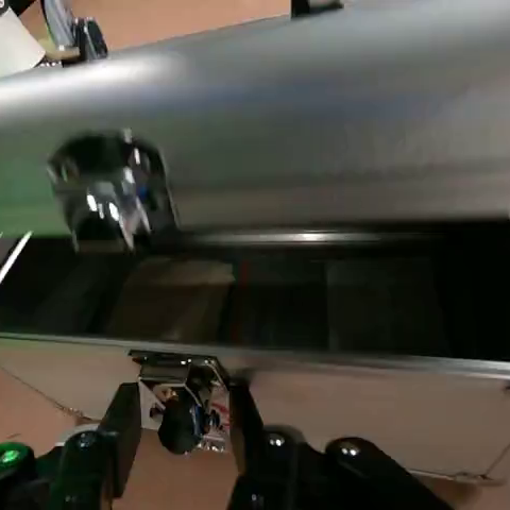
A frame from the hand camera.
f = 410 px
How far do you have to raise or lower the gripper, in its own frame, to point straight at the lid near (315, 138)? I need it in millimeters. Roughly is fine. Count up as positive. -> 89
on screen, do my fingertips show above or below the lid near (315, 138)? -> below
